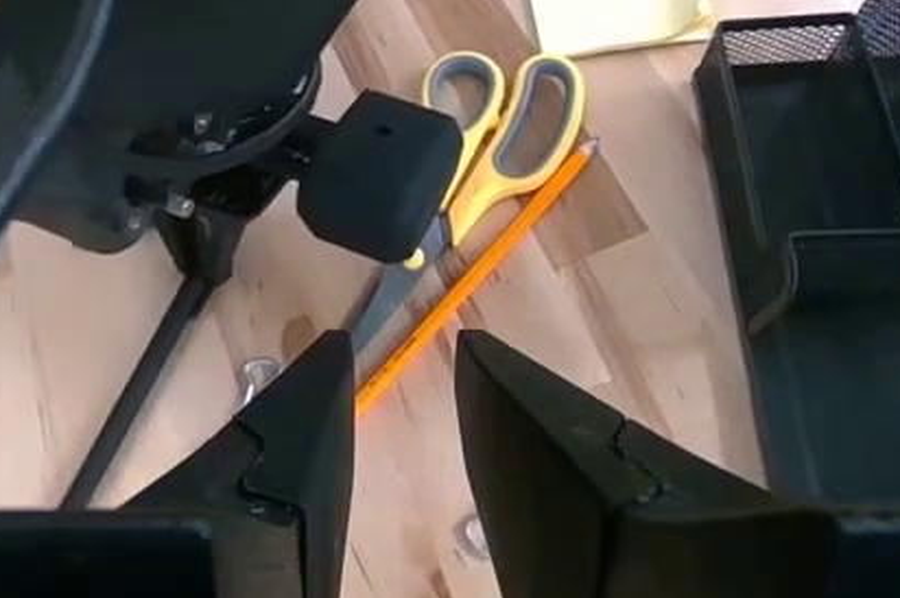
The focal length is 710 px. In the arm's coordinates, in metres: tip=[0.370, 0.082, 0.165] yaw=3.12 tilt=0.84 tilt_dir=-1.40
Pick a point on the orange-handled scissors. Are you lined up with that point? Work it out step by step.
Orange-handled scissors: at (488, 182)
Going straight down, the gripper lands at: (473, 487)
Error right in the picture ≈ 0.015 m
Error up in the picture ≈ 0.120 m
Picture right, in the arm's axes = (cos(yaw), sin(yaw)) = (cos(3.12), sin(3.12)) = (-1.000, 0.022)
Picture up, in the arm's axes = (-sin(yaw), cos(yaw)) = (-0.022, -1.000)
Move = error right * picture right + error up * picture up = 0.015 * (-1.000, 0.022) + 0.120 * (-0.022, -1.000) = (-0.018, -0.120) m
Goal = tip + move = (0.370, 0.082) + (-0.018, -0.120) = (0.352, -0.038) m
Length of the move = sqrt((-0.018)^2 + (-0.120)^2) = 0.121 m
Lined up (within 0.02 m)? 0.121 >= 0.02, so no
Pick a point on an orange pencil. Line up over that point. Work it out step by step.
Orange pencil: at (424, 332)
Going straight down, the gripper lands at: (473, 487)
Error right in the picture ≈ -0.015 m
Error up in the picture ≈ 0.059 m
Picture right, in the arm's axes = (cos(yaw), sin(yaw)) = (cos(3.12), sin(3.12)) = (-1.000, 0.022)
Picture up, in the arm's axes = (-sin(yaw), cos(yaw)) = (-0.022, -1.000)
Move = error right * picture right + error up * picture up = -0.015 * (-1.000, 0.022) + 0.059 * (-0.022, -1.000) = (0.014, -0.059) m
Goal = tip + move = (0.370, 0.082) + (0.014, -0.059) = (0.384, 0.023) m
Length of the move = sqrt(0.014^2 + (-0.059)^2) = 0.061 m
Lined up to begin with (within 0.02 m)? 0.061 >= 0.02, so no
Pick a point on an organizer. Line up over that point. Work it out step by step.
Organizer: at (866, 105)
Going straight down, the gripper lands at: (473, 487)
Error right in the picture ≈ 0.163 m
Error up in the picture ≈ 0.137 m
Picture right, in the arm's axes = (cos(yaw), sin(yaw)) = (cos(3.12), sin(3.12)) = (-1.000, 0.022)
Picture up, in the arm's axes = (-sin(yaw), cos(yaw)) = (-0.022, -1.000)
Move = error right * picture right + error up * picture up = 0.163 * (-1.000, 0.022) + 0.137 * (-0.022, -1.000) = (-0.166, -0.133) m
Goal = tip + move = (0.370, 0.082) + (-0.166, -0.133) = (0.204, -0.051) m
Length of the move = sqrt((-0.166)^2 + (-0.133)^2) = 0.213 m
Lined up to begin with (within 0.02 m)? 0.213 >= 0.02, so no
